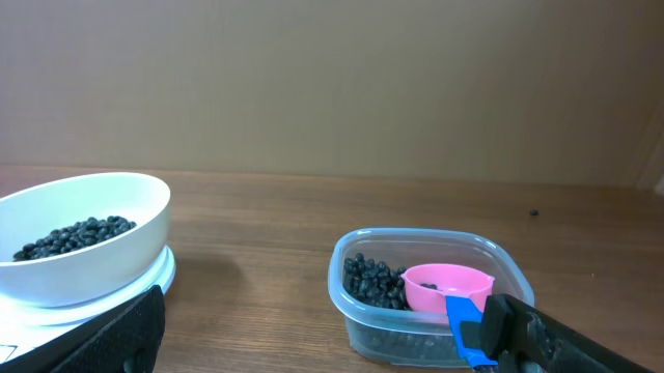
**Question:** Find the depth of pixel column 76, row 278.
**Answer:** 26.1cm

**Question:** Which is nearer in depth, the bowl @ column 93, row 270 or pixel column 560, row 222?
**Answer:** the bowl @ column 93, row 270

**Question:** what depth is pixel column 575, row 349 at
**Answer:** 6.4cm

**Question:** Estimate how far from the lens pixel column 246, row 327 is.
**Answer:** 31.8cm

